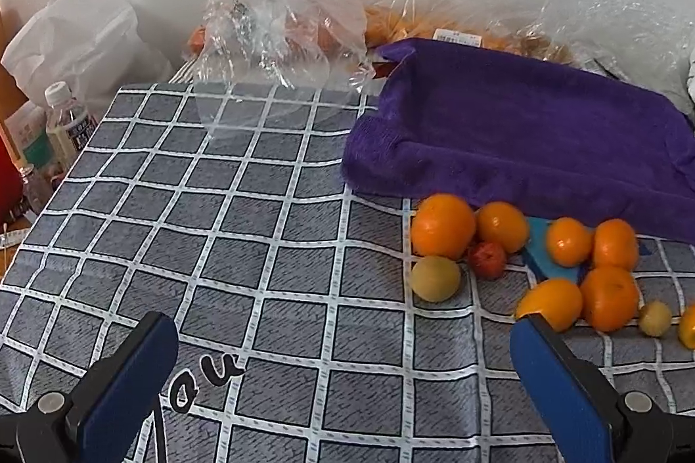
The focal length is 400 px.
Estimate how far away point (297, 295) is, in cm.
22.4
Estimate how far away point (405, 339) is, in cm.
20.5
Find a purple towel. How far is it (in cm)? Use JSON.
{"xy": [554, 140], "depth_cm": 33.4}
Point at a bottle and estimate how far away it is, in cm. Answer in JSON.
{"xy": [68, 123], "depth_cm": 37.2}
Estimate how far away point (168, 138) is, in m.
0.332
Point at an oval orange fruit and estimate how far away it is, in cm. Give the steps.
Location: (444, 220)
Edges: (411, 221), (475, 230)
Size in pixels = sqrt((475 - 411)**2 + (230 - 221)**2) = 65 px
Real size ~ 3.8 cm
Distance from the camera = focal length * real size / size in pixels = 400 * 3.8 / 65 = 23.4 cm
